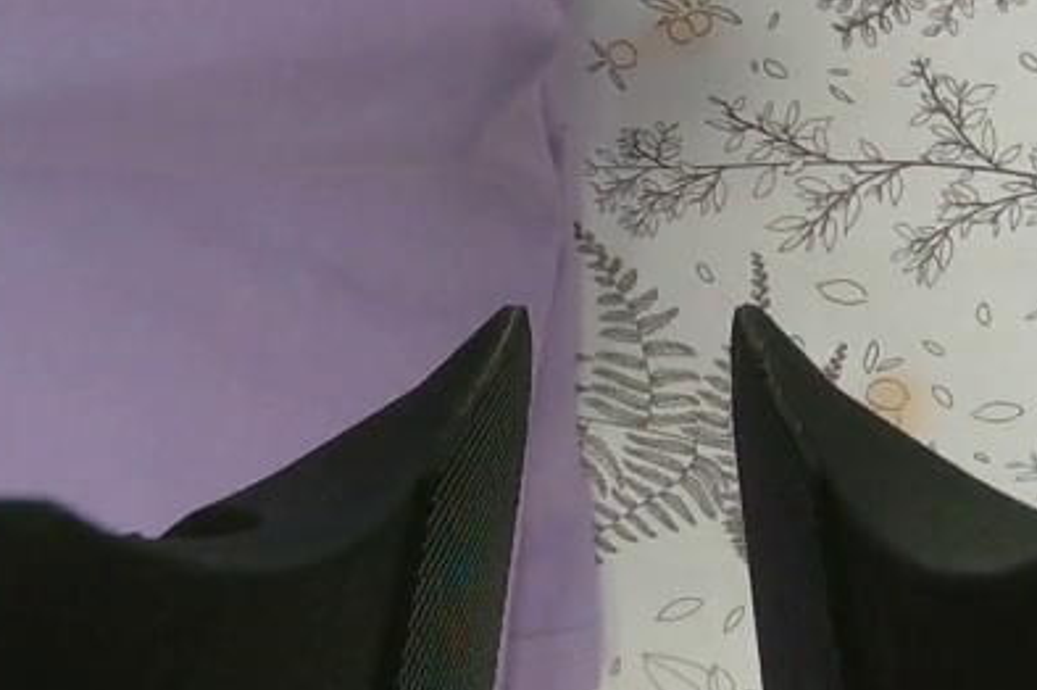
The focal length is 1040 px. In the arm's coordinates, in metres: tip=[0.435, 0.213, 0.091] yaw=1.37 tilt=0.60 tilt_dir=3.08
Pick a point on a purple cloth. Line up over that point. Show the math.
Purple cloth: pixel (153, 198)
Where the gripper would land: (664, 193)
Offset right in the picture ≈ -0.100 m
Offset up in the picture ≈ 0.003 m
Picture right, in the arm's axes = (cos(yaw), sin(yaw)) = (cos(1.37), sin(1.37)) = (0.199, 0.980)
Picture up, in the arm's axes = (-sin(yaw), cos(yaw)) = (-0.980, 0.199)
Move = offset right * picture right + offset up * picture up = -0.100 * (0.199, 0.980) + 0.003 * (-0.980, 0.199) = (-0.023, -0.097) m
Target = tip + move = (0.435, 0.213) + (-0.023, -0.097) = (0.412, 0.116) m
Length of the move = sqrt((-0.023)^2 + (-0.097)^2) = 0.100 m
Lined up already (within 0.02 m)? 0.100 >= 0.02, so no
